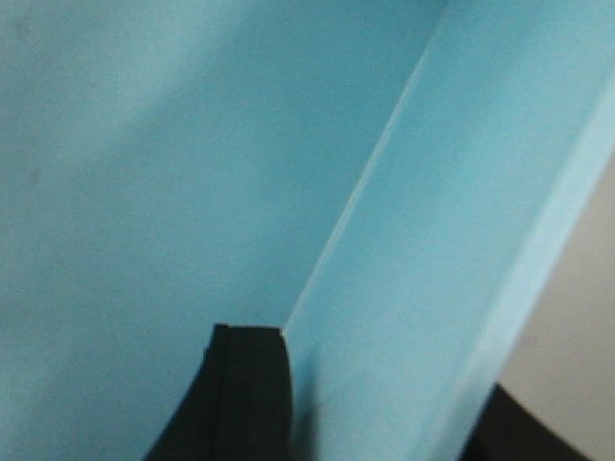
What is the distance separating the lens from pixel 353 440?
9.3cm

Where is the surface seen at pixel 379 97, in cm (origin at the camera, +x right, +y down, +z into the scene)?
(1.9, -3.5, 16.4)

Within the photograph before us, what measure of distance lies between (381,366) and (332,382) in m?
0.019

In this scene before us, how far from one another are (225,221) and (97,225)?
0.102 feet

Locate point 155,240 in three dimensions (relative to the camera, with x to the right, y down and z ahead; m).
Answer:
(-0.038, 0.002, 0.160)

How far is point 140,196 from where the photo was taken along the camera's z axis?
0.159m

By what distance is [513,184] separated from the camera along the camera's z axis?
0.085 m

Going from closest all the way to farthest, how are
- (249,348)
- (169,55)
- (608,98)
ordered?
1. (608,98)
2. (249,348)
3. (169,55)

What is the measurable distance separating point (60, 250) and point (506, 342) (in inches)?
4.75

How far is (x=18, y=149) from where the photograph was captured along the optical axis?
0.158 m

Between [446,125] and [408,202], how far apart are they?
0.65 inches

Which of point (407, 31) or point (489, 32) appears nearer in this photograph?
point (489, 32)

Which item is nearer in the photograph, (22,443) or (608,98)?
(608,98)

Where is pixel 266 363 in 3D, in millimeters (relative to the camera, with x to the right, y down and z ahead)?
(-7, 22, 105)

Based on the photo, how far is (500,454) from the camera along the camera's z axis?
7.6 cm

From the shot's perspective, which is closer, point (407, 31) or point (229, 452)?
point (229, 452)

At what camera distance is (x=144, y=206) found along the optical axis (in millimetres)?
159

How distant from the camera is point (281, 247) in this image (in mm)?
164

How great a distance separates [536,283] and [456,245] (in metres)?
0.021

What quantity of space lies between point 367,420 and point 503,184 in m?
0.039

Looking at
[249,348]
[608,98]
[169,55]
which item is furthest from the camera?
[169,55]

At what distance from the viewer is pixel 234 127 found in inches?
6.26

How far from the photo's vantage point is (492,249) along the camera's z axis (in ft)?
0.270
